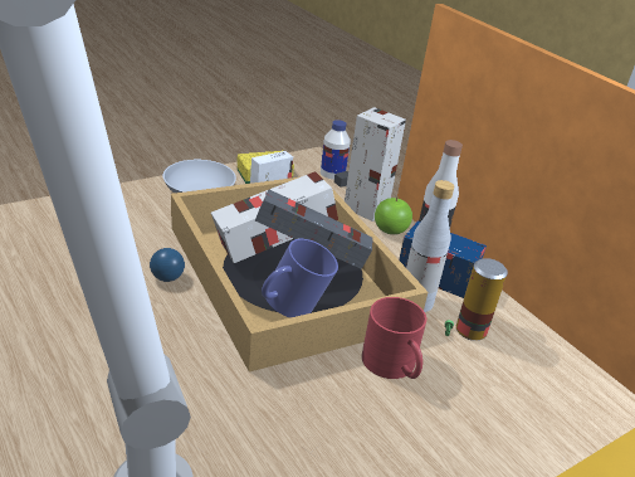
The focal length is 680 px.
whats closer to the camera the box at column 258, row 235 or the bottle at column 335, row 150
The box.

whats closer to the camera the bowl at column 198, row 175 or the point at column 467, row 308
The point at column 467, row 308.

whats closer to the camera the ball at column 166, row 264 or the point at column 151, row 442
The point at column 151, row 442.

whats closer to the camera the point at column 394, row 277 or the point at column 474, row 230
The point at column 394, row 277.

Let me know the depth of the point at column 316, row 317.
38.8 inches.

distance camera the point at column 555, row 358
42.5 inches.

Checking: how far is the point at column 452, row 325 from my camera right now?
43.6 inches.

